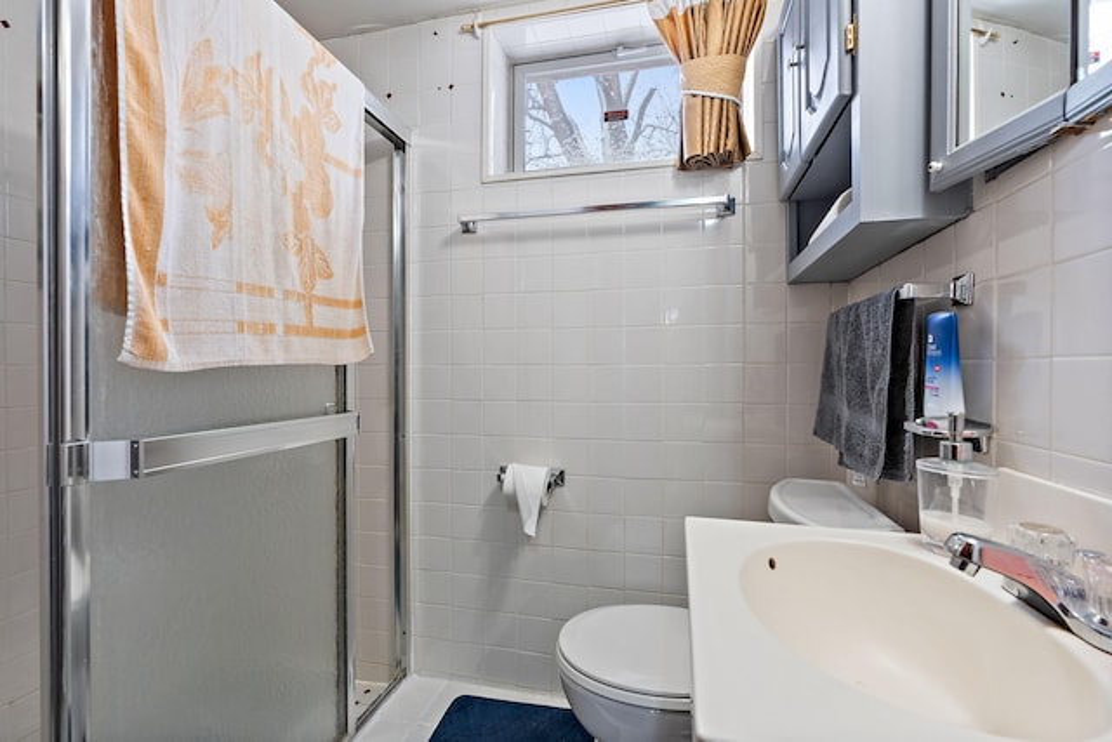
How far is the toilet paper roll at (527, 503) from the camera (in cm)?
158.4
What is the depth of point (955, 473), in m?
0.756
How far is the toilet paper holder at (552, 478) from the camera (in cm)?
161.9
